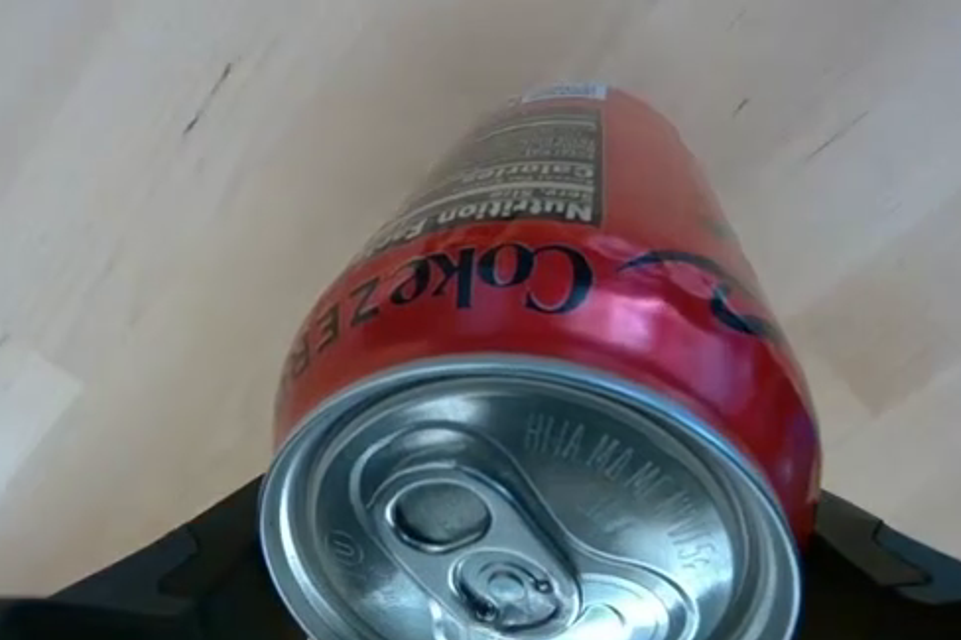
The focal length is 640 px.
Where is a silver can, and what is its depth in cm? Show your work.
Pixel: (530, 544)
Opposite edges: (260, 531), (788, 531)
Apparent span = 788 - 260 = 528 px
Real span ~ 5.5 cm
Distance from the camera = focal length * real span / apparent span = 640 * 5.5 / 528 = 6.7 cm
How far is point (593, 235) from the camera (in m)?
0.068
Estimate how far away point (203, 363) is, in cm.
19.4
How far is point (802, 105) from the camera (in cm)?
16.2
